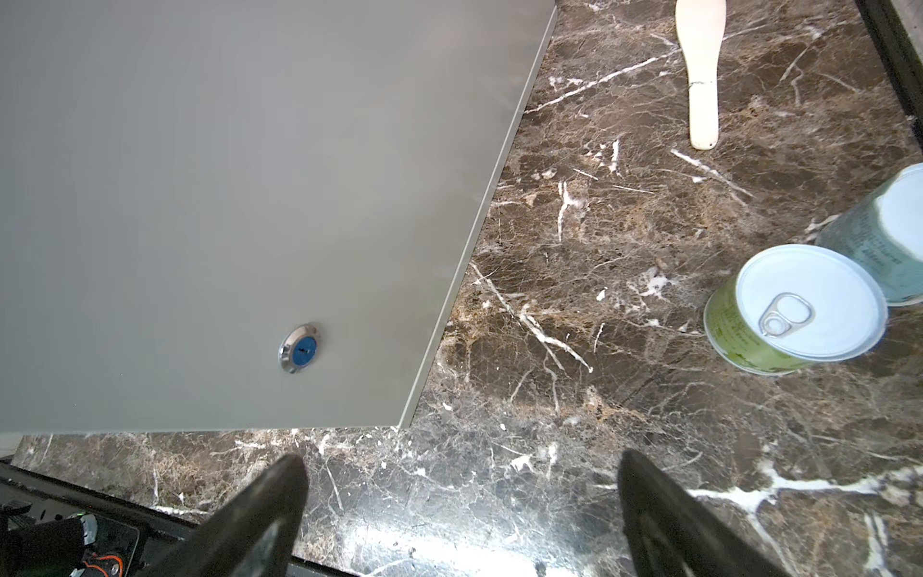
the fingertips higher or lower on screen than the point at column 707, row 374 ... lower
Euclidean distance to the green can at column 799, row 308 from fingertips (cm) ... 25.6
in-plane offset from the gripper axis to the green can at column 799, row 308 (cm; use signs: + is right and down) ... (22.6, 2.1)
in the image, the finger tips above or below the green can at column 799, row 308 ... below
